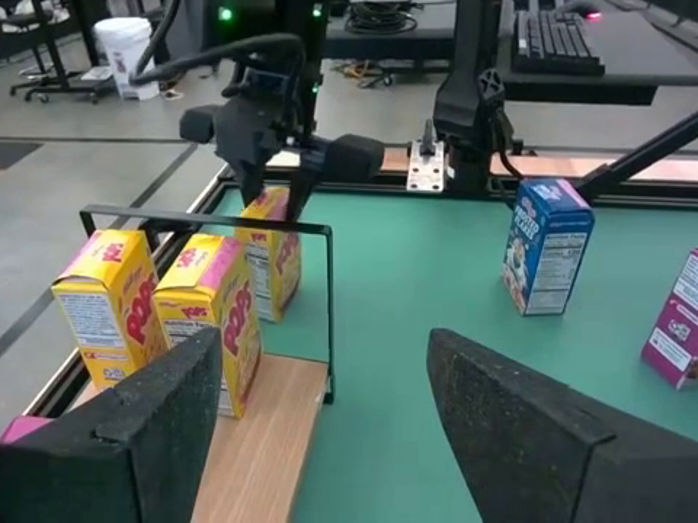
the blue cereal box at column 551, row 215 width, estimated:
75 mm.
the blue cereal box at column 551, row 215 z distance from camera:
416 mm.
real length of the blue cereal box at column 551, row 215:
135 mm.
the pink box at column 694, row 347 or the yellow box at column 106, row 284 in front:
The yellow box.
